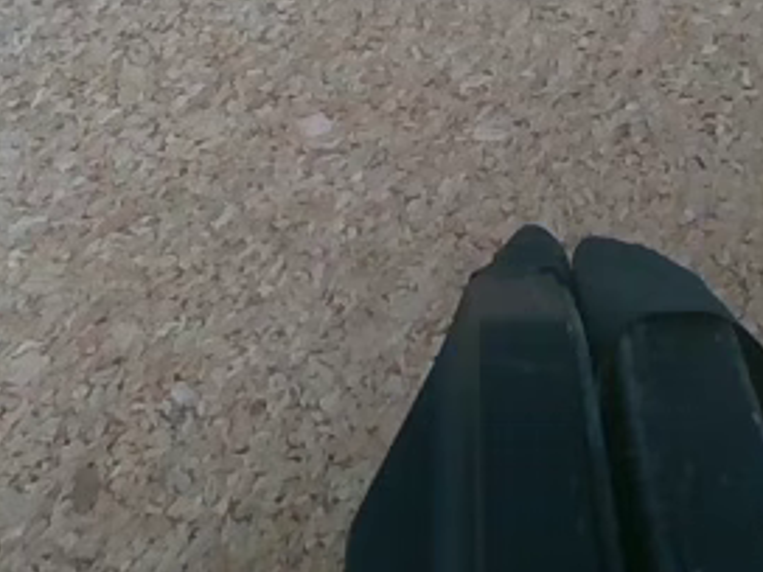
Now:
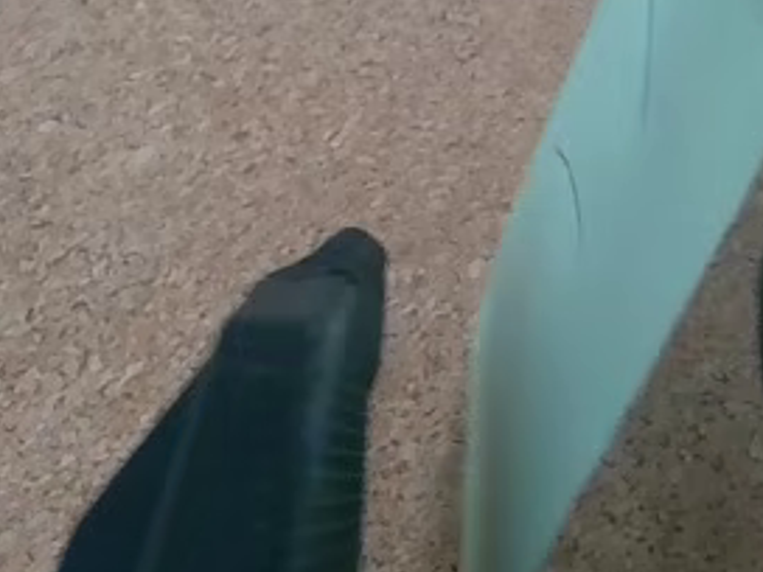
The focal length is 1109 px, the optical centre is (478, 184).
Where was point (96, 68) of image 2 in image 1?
out of view
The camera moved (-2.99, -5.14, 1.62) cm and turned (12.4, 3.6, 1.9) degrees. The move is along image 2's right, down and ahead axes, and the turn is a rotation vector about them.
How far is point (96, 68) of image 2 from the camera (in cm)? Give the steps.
Match in image 1: out of view, so can't triangulate
Estimated depth ≈ 20.9 cm
